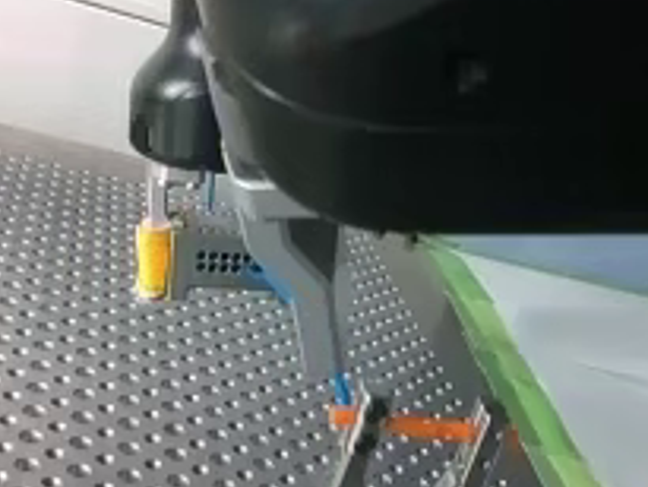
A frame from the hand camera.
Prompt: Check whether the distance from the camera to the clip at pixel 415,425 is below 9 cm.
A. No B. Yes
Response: A

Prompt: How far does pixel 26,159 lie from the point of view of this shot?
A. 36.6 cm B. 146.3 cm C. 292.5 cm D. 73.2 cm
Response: D

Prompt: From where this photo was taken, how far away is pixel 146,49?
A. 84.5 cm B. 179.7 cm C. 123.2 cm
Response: C

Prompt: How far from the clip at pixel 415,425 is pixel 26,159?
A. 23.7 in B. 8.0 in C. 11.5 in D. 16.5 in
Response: A

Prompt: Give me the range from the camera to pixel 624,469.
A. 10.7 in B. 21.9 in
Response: B

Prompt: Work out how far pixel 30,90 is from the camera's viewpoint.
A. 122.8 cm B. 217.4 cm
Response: A

